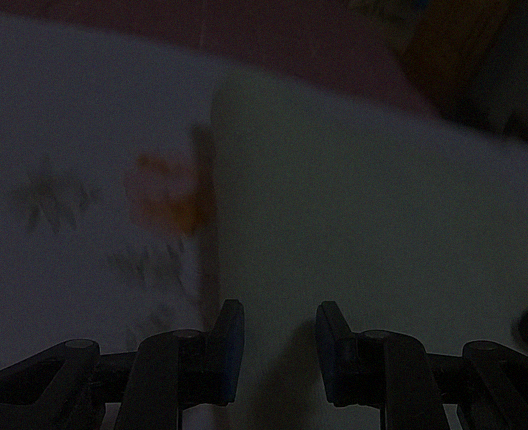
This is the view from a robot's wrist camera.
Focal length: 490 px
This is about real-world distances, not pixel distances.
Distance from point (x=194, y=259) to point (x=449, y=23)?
322.7 cm
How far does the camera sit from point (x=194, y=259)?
19.0 cm
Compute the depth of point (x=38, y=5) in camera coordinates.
93.3 cm
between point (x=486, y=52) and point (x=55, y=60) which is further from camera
point (x=486, y=52)
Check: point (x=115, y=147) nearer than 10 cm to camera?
no
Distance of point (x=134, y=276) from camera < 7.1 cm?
no
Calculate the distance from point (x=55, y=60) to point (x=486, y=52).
278.9 cm
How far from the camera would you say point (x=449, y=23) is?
288.2 cm
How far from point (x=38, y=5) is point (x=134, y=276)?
101.1 cm
